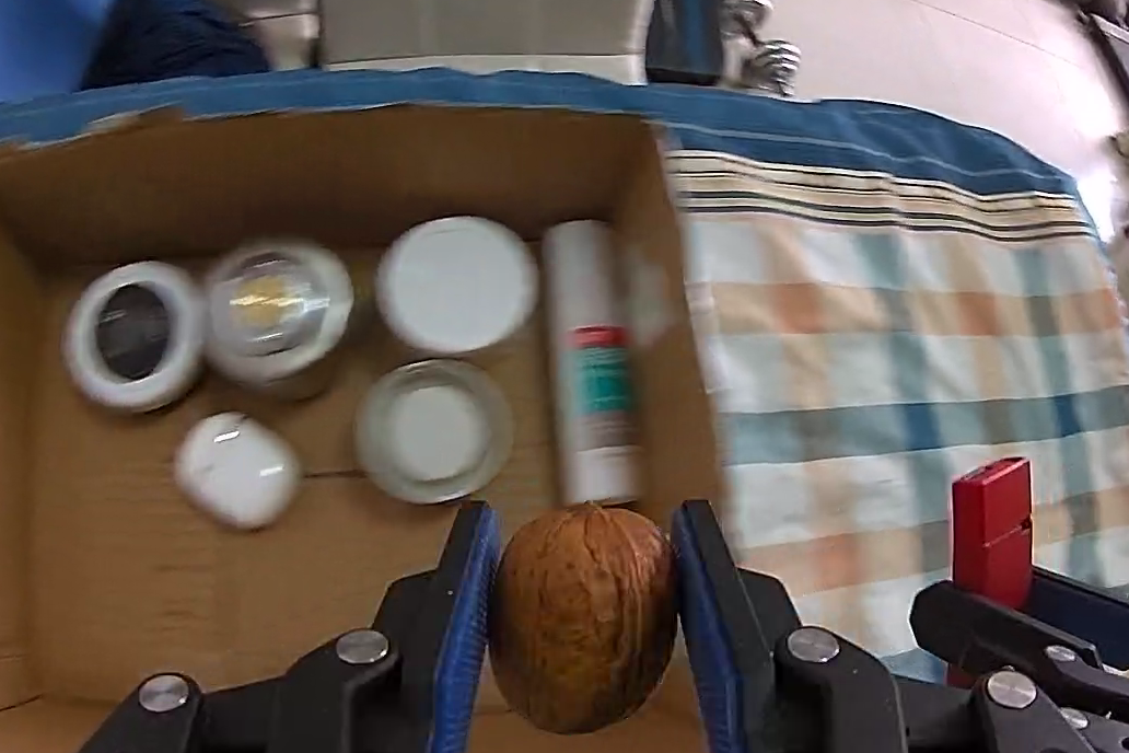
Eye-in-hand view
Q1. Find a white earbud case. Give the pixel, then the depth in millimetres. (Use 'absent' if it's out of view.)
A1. (236, 472), 288 mm

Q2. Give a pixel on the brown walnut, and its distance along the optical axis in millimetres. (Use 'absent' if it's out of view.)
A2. (583, 617), 98 mm

